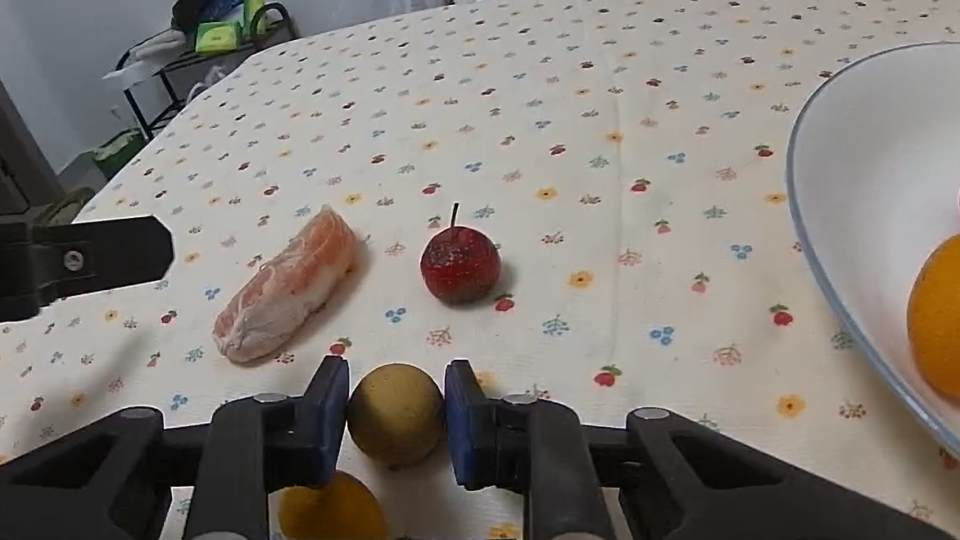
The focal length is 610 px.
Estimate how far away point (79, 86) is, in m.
2.31
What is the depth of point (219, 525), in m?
0.06
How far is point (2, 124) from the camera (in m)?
2.27
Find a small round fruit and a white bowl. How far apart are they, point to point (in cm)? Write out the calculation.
Small round fruit: pixel (393, 410), depth ≈ 13.4 cm
White bowl: pixel (885, 144), depth ≈ 16.1 cm
Offset across the image ≈ 18.2 cm
Depth offset = 16.1 − 13.4 = 2.7 cm
Distance = √(offset across the image² + depth offset²) = √(18.2² + 2.7²) = 18.4 cm
